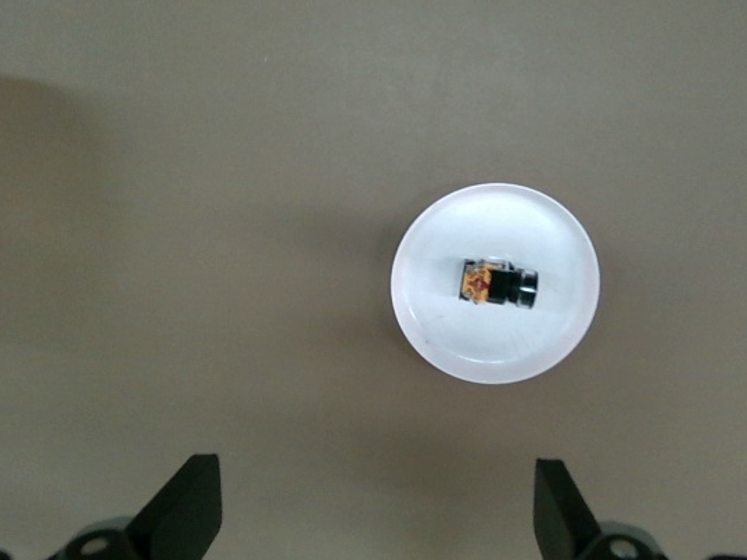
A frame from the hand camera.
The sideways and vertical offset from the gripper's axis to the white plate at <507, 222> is 9.4 cm to the right and 7.1 cm up.
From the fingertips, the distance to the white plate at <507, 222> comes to 34.3 cm.
